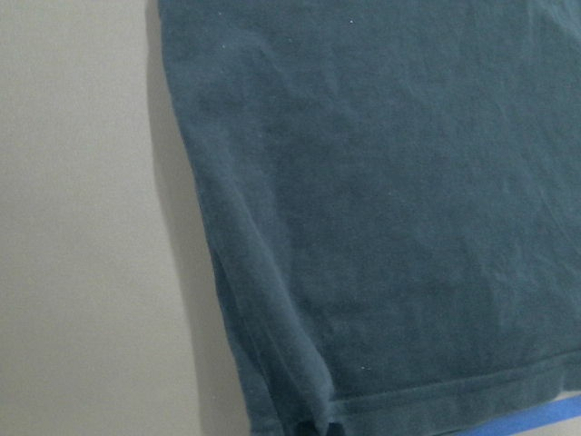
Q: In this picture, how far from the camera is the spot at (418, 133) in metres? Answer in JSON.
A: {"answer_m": 0.228}
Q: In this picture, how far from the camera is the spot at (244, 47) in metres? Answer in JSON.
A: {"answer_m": 0.209}
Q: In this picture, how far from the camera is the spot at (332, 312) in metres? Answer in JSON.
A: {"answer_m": 0.193}
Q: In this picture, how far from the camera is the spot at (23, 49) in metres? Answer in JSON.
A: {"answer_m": 0.183}
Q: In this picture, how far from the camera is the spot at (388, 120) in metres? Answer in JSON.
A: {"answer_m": 0.224}
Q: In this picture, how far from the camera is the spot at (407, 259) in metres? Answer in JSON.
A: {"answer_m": 0.209}
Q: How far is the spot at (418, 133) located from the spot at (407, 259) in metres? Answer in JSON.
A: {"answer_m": 0.070}
